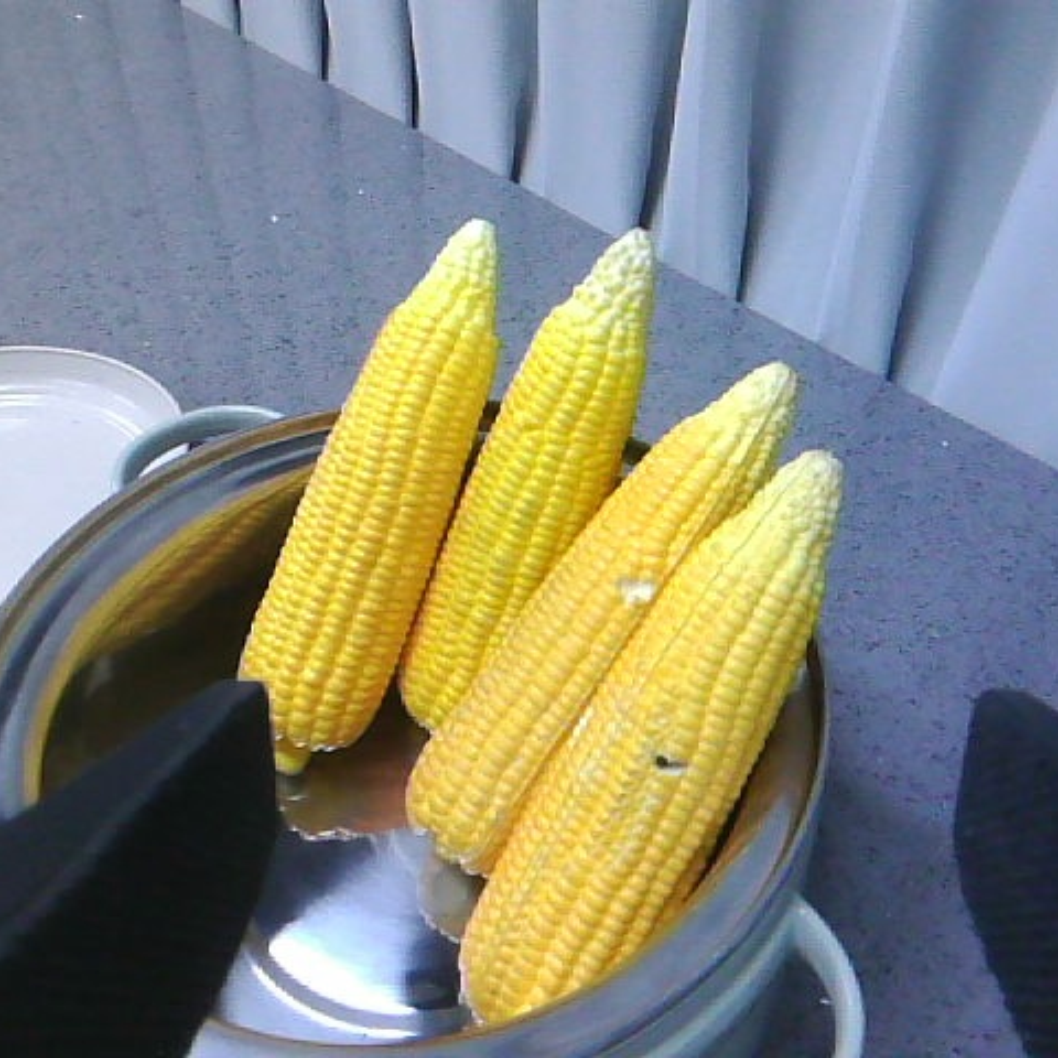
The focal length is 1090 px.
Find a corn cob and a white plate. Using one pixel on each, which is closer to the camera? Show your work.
Corn cob: pixel (552, 452), depth ≈ 34.3 cm
White plate: pixel (27, 424), depth ≈ 56.6 cm
Comparison: 34.3 < 56.6
Closer: corn cob
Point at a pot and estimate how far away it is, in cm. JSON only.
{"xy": [131, 616], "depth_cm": 34.6}
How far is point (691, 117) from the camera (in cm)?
67.1
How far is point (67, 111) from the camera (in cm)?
86.6
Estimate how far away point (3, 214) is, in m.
0.740
